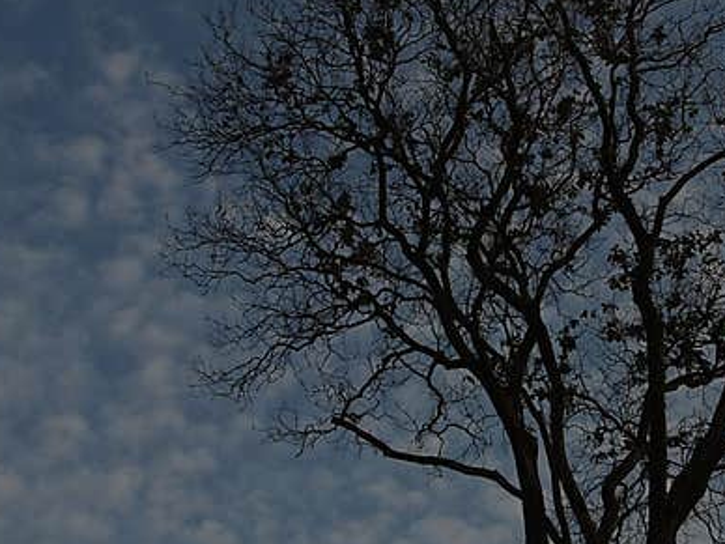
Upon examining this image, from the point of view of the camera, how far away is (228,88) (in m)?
14.2

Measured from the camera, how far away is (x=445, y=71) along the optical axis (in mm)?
13711

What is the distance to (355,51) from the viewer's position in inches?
543

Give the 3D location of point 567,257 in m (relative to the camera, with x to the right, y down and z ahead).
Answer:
(1.82, -0.14, 13.43)

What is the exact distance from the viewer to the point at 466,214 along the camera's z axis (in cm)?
1363

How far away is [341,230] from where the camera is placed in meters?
14.0

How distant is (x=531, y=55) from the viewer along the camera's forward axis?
534 inches

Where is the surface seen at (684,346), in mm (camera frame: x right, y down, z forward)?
(2780, 641, 12899)

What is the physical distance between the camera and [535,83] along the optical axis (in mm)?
13550

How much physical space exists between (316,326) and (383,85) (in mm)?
2309

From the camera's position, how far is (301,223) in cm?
1418

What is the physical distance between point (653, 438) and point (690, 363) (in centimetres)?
118

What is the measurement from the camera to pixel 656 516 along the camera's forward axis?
1153 centimetres

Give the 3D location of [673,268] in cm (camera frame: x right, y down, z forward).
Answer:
(272, -4, 1308)
